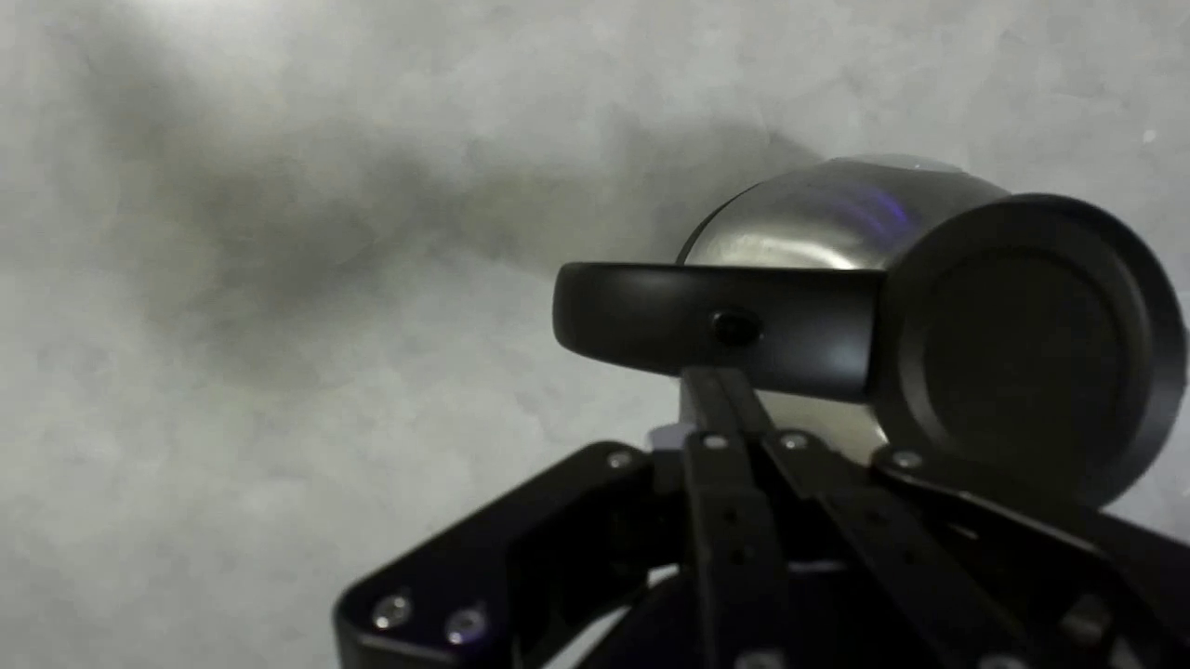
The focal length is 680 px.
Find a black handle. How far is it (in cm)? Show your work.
Pixel: (778, 323)
Edge pixels: (554, 297), (872, 337)
Apparent span = sqrt((872 - 554)^2 + (337 - 297)^2) = 321 px
Physical span: about 10.2 cm
Depth = focal length * physical span / apparent span = 680 * 10.2 / 321 = 21.6 cm
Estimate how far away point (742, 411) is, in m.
0.142
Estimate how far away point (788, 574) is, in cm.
8.7
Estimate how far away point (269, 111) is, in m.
0.425
